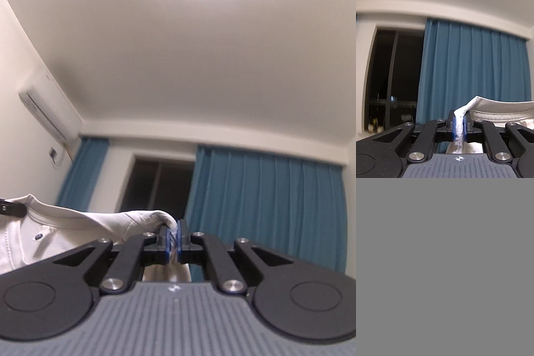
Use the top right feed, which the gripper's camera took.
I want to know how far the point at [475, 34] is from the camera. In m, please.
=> 1.934m
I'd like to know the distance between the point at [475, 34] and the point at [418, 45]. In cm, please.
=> 80.3cm
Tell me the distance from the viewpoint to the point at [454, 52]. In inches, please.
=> 72.0in
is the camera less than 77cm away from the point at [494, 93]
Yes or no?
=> No
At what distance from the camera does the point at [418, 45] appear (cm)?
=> 189.7cm
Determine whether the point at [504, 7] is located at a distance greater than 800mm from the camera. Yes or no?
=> Yes
